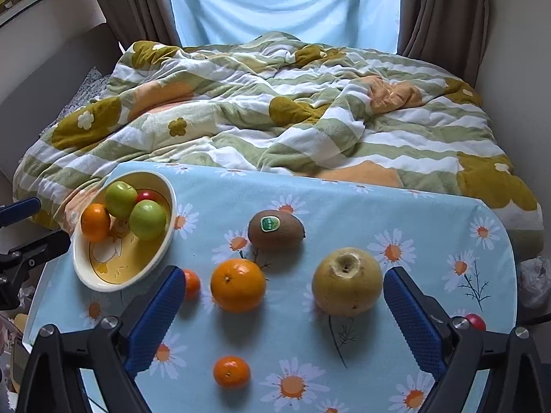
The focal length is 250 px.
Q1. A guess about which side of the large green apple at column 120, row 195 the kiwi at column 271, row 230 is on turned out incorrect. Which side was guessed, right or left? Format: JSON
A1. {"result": "left"}

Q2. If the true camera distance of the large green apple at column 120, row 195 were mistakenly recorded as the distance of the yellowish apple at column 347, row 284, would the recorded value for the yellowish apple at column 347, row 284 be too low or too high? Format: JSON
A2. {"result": "too high"}

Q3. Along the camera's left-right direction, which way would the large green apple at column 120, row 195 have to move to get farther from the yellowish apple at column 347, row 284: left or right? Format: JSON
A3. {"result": "left"}

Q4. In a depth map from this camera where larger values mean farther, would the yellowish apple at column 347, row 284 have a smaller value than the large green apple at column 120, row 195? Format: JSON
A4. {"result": "yes"}

